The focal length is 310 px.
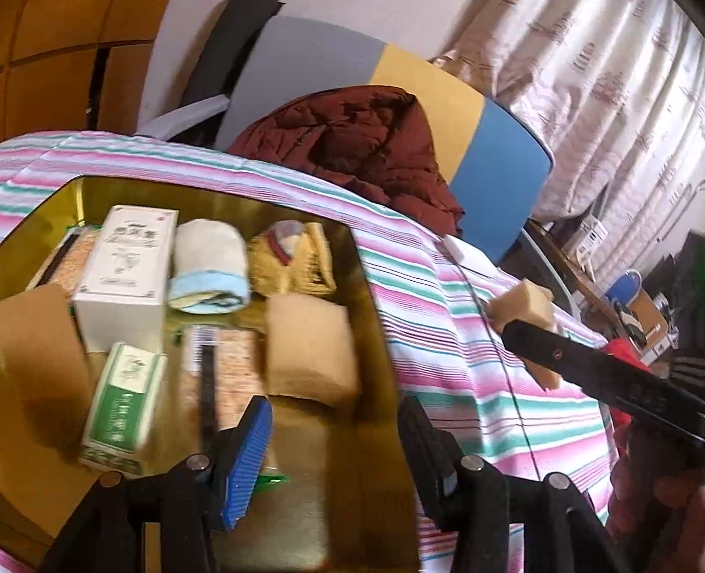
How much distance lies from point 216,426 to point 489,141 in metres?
1.114

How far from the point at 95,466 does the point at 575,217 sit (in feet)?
5.509

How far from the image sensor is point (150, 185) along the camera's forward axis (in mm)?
222

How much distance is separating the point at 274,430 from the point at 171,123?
0.647 m

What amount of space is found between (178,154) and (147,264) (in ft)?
1.047

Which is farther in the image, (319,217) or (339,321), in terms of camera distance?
(319,217)

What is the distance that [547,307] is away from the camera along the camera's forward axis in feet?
1.093

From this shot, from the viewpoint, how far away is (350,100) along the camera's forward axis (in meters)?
0.758

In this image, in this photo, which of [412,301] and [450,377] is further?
[412,301]

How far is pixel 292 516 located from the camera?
13.4 centimetres

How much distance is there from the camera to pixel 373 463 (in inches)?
6.12

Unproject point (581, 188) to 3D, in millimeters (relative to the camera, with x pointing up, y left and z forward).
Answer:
(478, -1039, 1074)

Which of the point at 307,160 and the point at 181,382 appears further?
the point at 307,160

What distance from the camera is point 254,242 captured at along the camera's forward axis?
230 mm

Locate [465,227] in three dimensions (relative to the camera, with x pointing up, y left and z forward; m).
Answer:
(0.218, -0.402, 1.044)

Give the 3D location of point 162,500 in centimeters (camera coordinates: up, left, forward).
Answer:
(-5.4, 4.9, 5.4)

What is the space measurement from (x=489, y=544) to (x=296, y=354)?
14.5 cm

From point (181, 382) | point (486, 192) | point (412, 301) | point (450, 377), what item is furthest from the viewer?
point (486, 192)

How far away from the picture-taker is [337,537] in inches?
5.18

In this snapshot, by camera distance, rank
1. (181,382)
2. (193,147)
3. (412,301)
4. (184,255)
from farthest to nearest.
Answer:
(193,147) → (412,301) → (184,255) → (181,382)

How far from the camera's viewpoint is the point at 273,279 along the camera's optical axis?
0.231 meters

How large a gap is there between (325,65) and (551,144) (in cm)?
94.6

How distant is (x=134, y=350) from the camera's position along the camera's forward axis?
0.430ft
